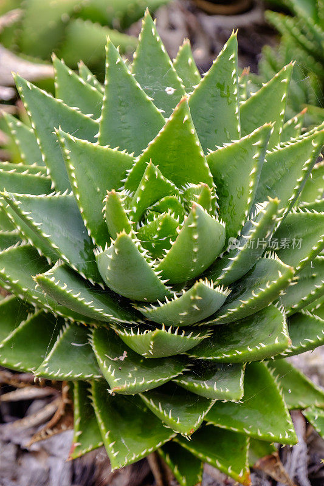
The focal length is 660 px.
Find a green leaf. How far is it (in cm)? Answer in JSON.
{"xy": [218, 100], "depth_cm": 49.7}
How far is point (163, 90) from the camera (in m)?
0.524
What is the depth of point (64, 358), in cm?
47.7
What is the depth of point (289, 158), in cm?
48.0
